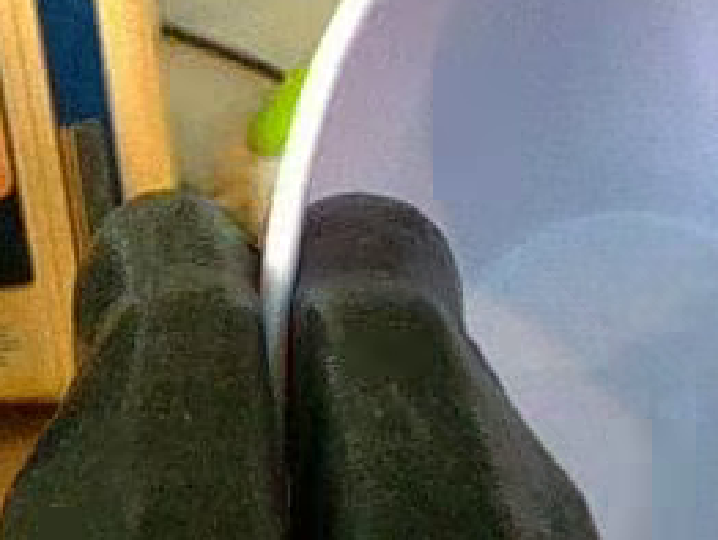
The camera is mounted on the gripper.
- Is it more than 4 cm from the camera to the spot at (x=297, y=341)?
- yes
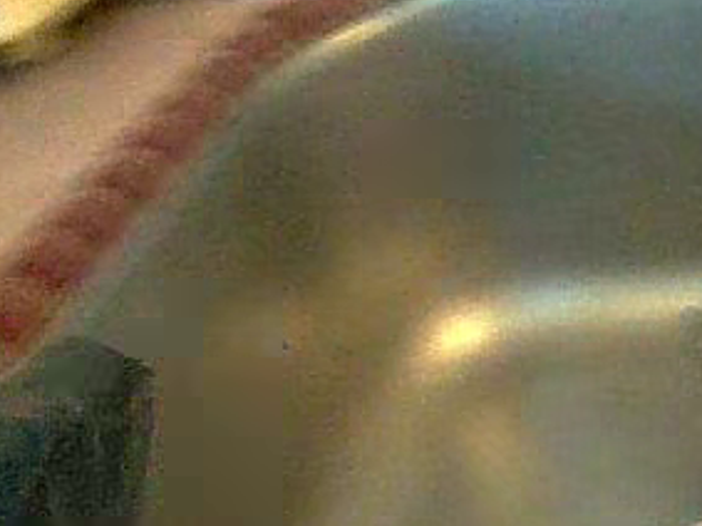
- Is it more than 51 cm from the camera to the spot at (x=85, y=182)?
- no
